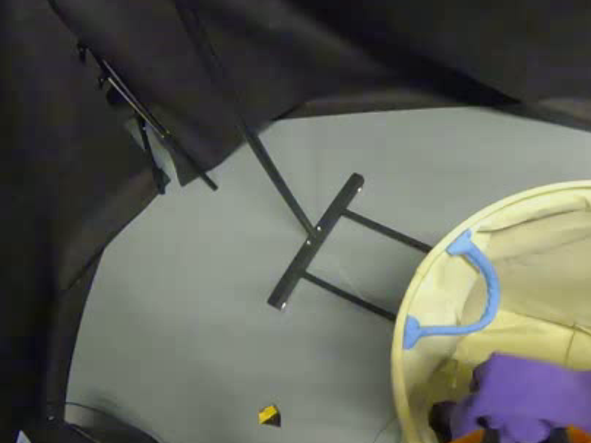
Comparing how far the point at (x=436, y=198) and the point at (x=160, y=202) are from the camera, the nearer is the point at (x=436, y=198).
Out of the point at (x=541, y=138) and the point at (x=157, y=351), closest to the camera is the point at (x=541, y=138).
From where the picture was taken, the point at (x=309, y=101) is about 1010 millimeters away.
The range from the camera to the point at (x=511, y=29) is 637 millimeters.
By my estimate, the point at (x=351, y=266) is 915 millimeters from the camera.
In the real scene, the point at (x=351, y=266) and the point at (x=309, y=101) are separated by 414 millimeters, point to point.
Taking depth into account, the point at (x=511, y=29) and the point at (x=436, y=198) are 400 millimeters apart.
